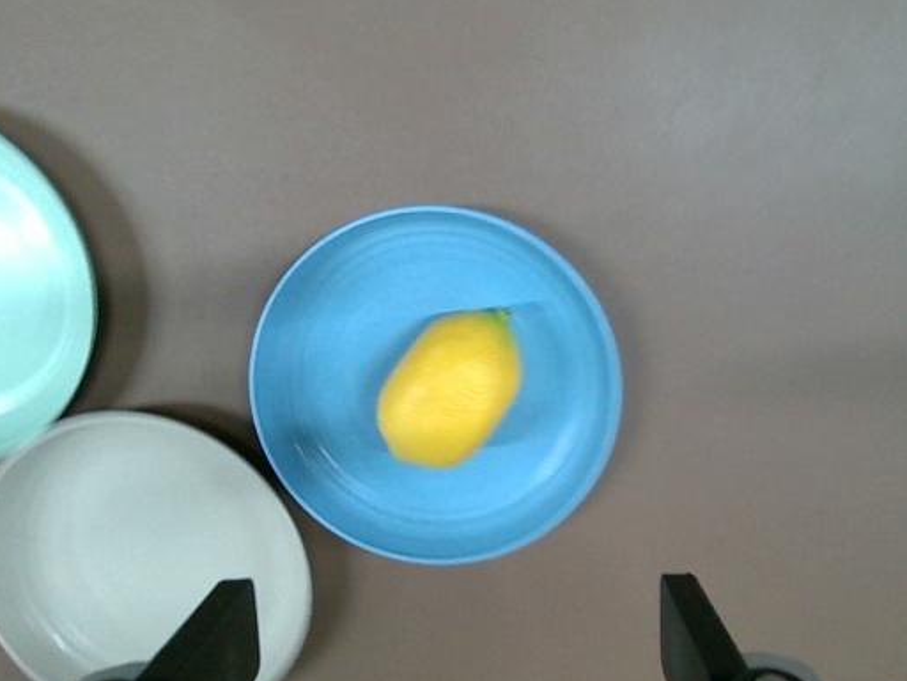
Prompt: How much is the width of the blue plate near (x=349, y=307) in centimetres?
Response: 18.8

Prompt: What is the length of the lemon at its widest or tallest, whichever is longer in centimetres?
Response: 8.6

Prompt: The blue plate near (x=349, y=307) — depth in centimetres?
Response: 36.5

